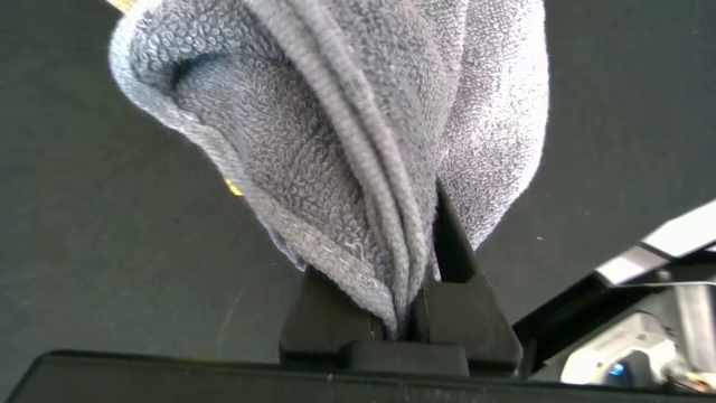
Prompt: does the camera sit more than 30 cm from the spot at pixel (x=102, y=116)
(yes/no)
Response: No

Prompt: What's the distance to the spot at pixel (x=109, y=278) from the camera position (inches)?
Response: I'd say 8.4 in.

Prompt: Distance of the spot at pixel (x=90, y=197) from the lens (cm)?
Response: Somewhere near 19.5 cm.

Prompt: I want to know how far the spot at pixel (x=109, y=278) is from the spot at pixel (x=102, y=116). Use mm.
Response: It's about 95 mm.

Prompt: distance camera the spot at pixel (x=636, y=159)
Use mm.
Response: I'd say 315 mm.

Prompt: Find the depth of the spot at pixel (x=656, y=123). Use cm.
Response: I'd estimate 30.7 cm.

